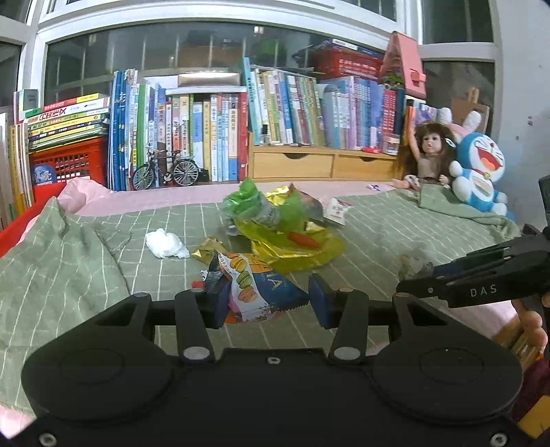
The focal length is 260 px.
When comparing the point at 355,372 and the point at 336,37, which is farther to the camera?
the point at 336,37

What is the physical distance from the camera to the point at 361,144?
29.46 inches

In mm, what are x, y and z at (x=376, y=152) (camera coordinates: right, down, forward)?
(318, -199, 733)

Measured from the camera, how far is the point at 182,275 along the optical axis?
0.891 feet

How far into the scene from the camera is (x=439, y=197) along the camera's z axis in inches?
21.74

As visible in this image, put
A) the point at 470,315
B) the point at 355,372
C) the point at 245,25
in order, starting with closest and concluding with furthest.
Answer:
the point at 355,372
the point at 470,315
the point at 245,25

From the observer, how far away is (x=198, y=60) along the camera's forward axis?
734 millimetres

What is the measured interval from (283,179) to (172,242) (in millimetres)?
424

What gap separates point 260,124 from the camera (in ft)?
2.167

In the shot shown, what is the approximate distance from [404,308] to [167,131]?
0.619 meters

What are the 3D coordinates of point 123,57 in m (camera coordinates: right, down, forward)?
(-0.515, -0.548, 0.640)

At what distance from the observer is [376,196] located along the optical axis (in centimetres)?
59.7

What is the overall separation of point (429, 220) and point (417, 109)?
438 millimetres

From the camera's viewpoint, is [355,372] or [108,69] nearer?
[355,372]

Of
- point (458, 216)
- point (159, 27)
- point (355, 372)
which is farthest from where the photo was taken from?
point (159, 27)

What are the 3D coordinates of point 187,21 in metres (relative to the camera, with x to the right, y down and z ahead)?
(-0.275, -0.627, 0.611)

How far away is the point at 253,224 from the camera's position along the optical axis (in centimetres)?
30.5

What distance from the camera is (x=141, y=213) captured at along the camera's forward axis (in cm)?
42.1

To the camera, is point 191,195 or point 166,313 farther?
point 191,195

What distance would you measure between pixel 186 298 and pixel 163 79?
654 millimetres

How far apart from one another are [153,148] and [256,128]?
272 millimetres

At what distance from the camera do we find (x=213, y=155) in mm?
637

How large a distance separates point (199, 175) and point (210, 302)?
591 millimetres
